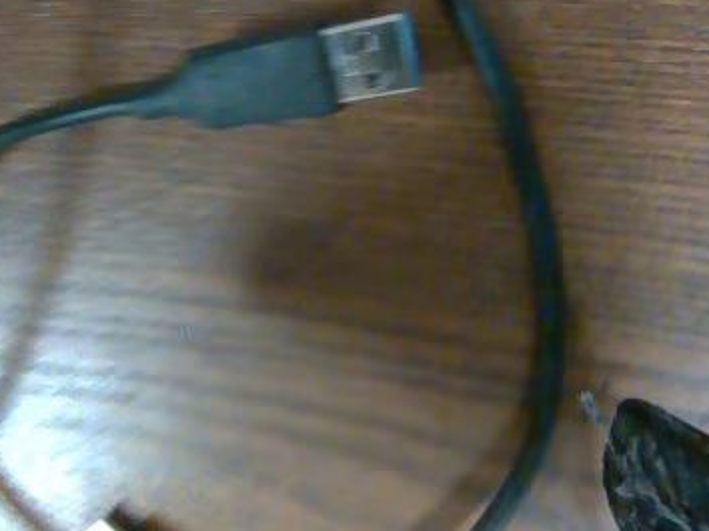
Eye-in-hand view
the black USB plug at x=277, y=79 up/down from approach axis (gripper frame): up 4.3cm
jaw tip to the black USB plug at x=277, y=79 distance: 5.4cm
